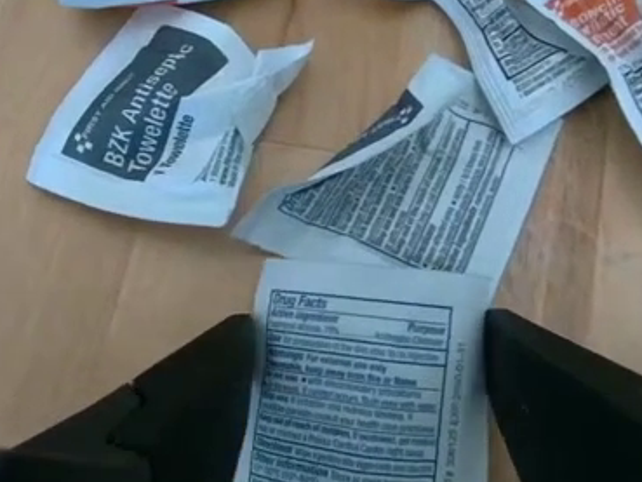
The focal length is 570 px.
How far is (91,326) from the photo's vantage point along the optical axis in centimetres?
11.7

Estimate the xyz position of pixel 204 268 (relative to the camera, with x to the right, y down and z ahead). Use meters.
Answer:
(-0.024, 0.006, 0.119)

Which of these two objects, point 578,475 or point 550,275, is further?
point 550,275

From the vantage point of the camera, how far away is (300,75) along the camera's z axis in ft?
0.408

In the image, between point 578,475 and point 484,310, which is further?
point 484,310

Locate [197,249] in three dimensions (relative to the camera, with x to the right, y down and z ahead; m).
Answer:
(-0.026, 0.002, 0.119)

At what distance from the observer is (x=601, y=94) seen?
11.7cm

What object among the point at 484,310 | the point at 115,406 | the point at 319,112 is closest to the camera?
the point at 115,406

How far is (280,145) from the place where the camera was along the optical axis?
0.122 meters

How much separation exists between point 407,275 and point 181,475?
0.051 m

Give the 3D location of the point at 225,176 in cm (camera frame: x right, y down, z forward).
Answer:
(-1.9, -1.3, 11.4)

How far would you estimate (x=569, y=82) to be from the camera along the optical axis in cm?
11.5

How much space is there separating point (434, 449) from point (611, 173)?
2.57 inches

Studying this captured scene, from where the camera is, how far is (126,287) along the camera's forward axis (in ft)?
0.388

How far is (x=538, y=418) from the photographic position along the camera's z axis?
84 millimetres

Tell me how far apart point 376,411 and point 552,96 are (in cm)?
7.2

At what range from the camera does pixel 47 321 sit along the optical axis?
0.384 feet

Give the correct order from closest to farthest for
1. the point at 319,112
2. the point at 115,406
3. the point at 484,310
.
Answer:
the point at 115,406, the point at 484,310, the point at 319,112

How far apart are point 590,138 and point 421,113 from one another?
35mm

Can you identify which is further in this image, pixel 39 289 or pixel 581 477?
pixel 39 289

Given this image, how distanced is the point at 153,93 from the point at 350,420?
0.077 metres

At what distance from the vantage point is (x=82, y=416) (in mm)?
66

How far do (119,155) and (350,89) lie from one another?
0.051 m
